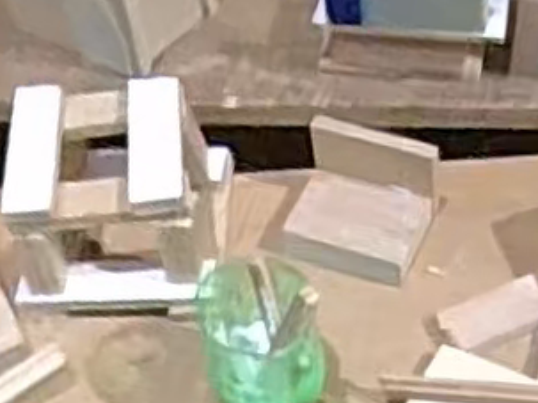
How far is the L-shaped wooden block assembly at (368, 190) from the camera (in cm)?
65.9
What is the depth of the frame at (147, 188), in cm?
64.9
